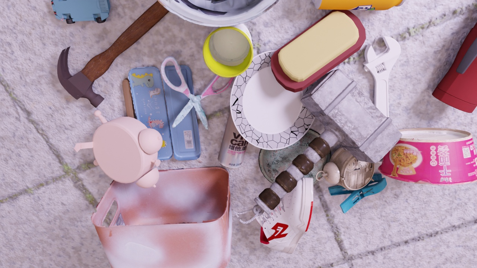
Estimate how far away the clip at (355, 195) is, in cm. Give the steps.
Edges: (340, 205), (385, 178)
Actual size across the view ≈ 11.8 cm
Size in the image = √((385 - 340)² + (205 - 178)²) = 52 px
Focal length ≈ 340 px
Depth = focal length × actual size / size in the image = 340 × 11.8 / 52 = 77.2 cm
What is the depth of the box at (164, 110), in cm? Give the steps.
Edges: (154, 67), (166, 160)
Actual size across the view ≈ 19.4 cm
Size in the image = √((166 - 154)² + (160 - 67)²) = 94 px
Depth = focal length × actual size / size in the image = 340 × 19.4 / 94 = 70.2 cm
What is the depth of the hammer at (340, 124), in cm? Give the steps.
Edges: (240, 221), (369, 100)
Actual size across the view ≈ 32.7 cm
Size in the image = √((369 - 240)² + (221 - 100)²) = 177 px
Depth = focal length × actual size / size in the image = 340 × 32.7 / 177 = 62.8 cm
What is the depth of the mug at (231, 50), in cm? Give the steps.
Edges: (228, 26), (228, 77)
Actual size across the view ≈ 8.9 cm
Size in the image = 77 - 26 = 51 px
Depth = focal length × actual size / size in the image = 340 × 8.9 / 51 = 59.3 cm
